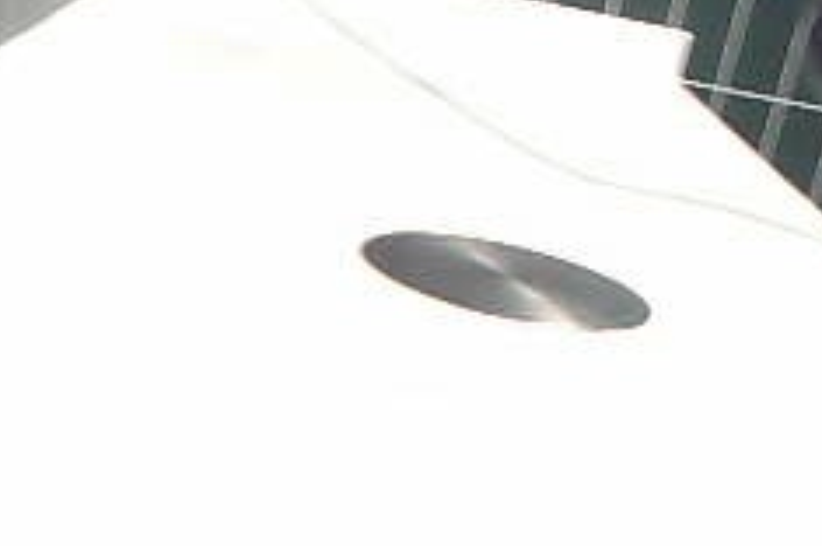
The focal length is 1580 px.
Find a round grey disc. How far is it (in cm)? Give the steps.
Position in the image: (480, 274)
Edges: (364, 249), (648, 312)
Apparent span = √((648 - 364)² + (312 - 249)²) = 291 px
Actual span ≈ 16.2 cm
Depth = focal length × actual span / apparent span = 1580 × 16.2 / 291 = 88.0 cm
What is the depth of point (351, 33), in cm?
160.4
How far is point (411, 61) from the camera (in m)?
1.528
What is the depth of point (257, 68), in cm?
134.8
